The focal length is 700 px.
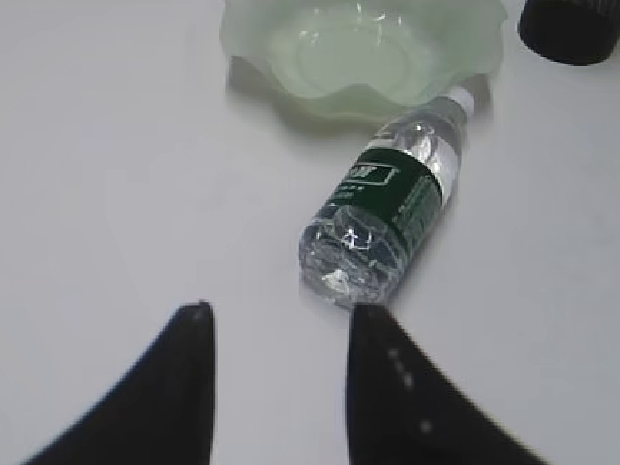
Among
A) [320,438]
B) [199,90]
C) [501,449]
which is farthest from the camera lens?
[199,90]

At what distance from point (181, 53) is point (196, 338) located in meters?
0.477

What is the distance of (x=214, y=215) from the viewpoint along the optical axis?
45.1 centimetres

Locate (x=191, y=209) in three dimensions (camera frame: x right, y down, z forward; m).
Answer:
(-0.077, -0.015, 0.452)

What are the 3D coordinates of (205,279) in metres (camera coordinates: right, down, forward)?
(-0.062, 0.028, 0.421)

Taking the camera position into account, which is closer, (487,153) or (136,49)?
(487,153)

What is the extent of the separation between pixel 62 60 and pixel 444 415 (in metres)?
0.514

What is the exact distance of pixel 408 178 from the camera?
40.7cm

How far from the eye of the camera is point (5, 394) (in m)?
0.369

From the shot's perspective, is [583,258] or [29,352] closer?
[29,352]

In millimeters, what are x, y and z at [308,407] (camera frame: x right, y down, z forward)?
(-1, 91, 380)

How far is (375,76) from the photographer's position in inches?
21.37

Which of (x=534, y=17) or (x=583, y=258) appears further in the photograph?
(x=534, y=17)

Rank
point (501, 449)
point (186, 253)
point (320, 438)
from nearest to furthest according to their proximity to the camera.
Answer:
point (501, 449), point (320, 438), point (186, 253)

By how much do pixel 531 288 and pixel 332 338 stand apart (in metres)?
0.127

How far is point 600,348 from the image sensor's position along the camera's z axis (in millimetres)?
418

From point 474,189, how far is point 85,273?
0.259 m

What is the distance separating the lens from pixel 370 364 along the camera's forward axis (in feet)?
0.329

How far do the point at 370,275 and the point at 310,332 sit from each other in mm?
51

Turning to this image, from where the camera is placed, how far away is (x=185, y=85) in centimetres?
52.4

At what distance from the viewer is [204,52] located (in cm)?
54.9

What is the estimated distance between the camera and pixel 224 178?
47.0 centimetres

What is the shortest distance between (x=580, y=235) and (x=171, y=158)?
273 mm
